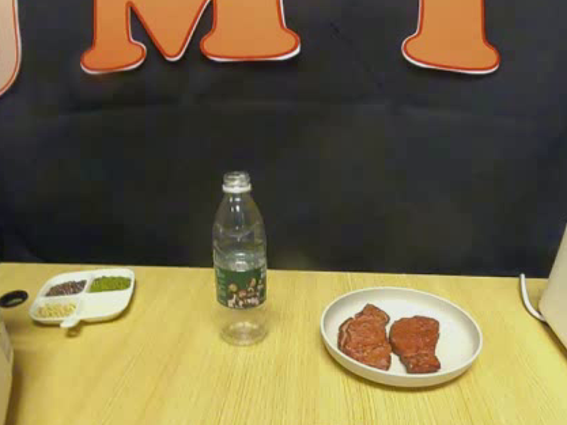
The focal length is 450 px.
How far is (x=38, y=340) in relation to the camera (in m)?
0.49

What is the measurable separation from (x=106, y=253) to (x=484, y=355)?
0.65 metres

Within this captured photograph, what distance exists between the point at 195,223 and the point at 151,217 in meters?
0.08

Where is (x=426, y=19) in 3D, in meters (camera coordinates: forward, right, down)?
(0.578, 0.214, -0.340)

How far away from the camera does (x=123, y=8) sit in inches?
23.07

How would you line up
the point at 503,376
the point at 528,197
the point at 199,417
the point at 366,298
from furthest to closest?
the point at 528,197 → the point at 366,298 → the point at 503,376 → the point at 199,417

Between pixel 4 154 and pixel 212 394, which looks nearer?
pixel 212 394

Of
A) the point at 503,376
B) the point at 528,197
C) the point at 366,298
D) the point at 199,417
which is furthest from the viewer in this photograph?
the point at 528,197

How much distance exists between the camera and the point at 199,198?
698mm

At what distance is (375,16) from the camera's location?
58.3 cm

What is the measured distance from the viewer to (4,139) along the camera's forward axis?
0.67 meters

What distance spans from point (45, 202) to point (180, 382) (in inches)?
19.67

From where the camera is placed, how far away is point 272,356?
46.8 cm

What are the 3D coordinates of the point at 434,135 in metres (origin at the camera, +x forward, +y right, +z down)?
(0.640, 0.231, -0.142)

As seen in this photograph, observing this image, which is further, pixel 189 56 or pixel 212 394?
pixel 189 56

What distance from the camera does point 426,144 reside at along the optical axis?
0.65 m

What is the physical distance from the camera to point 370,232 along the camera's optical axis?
0.70 m

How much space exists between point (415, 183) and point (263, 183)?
0.24 meters

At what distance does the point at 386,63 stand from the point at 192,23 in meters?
0.29

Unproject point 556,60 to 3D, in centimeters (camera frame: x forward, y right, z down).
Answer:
(57.3, 44.2, -30.6)

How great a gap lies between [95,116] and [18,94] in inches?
6.58

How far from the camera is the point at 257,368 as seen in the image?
44.4 cm

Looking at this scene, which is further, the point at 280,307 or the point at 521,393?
the point at 280,307
